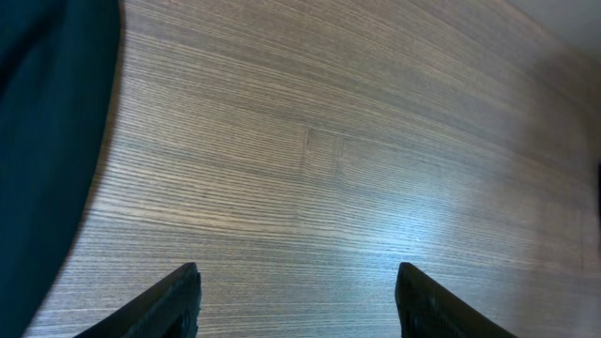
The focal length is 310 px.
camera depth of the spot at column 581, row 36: 50.4 centimetres
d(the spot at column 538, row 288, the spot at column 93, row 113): 52.0 centimetres
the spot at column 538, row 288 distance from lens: 39.3 centimetres
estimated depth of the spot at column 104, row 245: 19.4 centimetres
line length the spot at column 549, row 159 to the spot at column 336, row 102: 37.3 centimetres
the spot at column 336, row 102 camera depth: 29.0 centimetres
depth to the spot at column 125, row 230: 20.1 centimetres
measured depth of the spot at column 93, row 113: 19.0 centimetres
